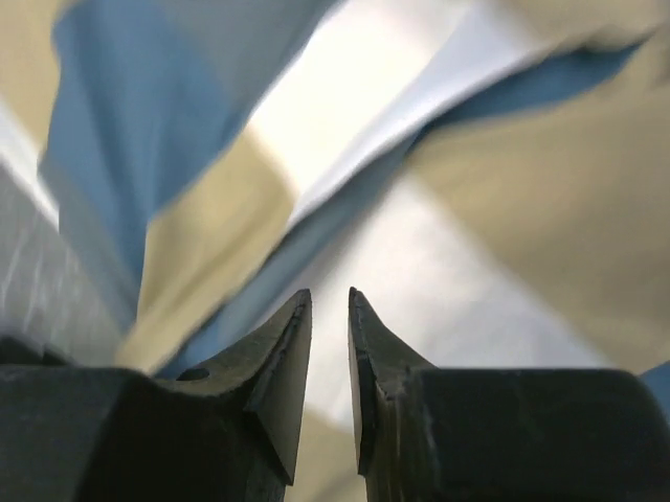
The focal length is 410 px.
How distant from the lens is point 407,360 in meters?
0.083

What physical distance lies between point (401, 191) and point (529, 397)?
18.6cm

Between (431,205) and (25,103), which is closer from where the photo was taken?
(431,205)

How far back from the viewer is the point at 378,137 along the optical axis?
0.202 meters

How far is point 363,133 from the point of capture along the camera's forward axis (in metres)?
0.209

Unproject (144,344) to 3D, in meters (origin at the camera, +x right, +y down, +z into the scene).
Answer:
(-0.132, 0.064, 0.272)

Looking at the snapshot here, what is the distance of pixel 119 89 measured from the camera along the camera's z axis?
275 mm

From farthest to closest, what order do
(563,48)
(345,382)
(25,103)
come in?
1. (25,103)
2. (345,382)
3. (563,48)

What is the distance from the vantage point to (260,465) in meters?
0.067

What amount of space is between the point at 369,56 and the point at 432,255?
0.106 metres

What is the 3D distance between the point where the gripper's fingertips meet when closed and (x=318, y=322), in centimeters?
8.6

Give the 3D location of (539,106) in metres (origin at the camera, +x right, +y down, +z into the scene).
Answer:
(0.094, -0.069, 0.196)

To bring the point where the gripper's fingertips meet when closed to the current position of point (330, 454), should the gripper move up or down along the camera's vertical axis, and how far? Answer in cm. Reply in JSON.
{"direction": "down", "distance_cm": 11.0}

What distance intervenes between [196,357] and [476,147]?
0.714 feet

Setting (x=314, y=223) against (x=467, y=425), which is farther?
(x=314, y=223)

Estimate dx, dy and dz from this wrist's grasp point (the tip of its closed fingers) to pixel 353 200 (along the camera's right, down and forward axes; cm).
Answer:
(1.0, -4.4, 6.7)

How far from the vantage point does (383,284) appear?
21.7cm

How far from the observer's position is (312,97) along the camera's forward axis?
219 millimetres

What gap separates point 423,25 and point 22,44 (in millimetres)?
301

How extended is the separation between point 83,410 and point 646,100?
233mm

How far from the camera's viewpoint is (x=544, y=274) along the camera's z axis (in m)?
0.210

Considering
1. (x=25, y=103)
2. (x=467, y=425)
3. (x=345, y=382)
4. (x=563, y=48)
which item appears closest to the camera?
(x=467, y=425)

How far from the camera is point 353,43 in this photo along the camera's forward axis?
0.211 m

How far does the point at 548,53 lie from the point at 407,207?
0.310ft

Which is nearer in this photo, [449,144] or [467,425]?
[467,425]

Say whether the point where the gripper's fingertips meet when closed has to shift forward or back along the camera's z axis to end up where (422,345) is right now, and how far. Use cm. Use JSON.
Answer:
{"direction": "forward", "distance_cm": 7.3}

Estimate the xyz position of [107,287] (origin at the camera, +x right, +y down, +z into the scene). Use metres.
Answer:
(-0.176, 0.029, 0.304)
